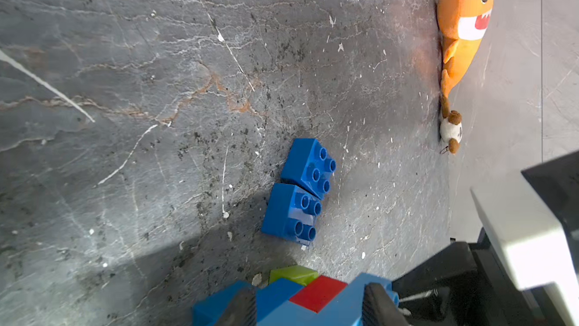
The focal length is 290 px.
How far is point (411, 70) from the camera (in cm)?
44.5
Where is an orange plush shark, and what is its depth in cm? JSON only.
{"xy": [465, 1], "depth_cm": 51.7}
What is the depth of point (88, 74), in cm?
11.4
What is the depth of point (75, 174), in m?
0.110
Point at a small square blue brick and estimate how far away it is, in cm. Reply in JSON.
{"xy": [308, 169], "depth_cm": 19.7}
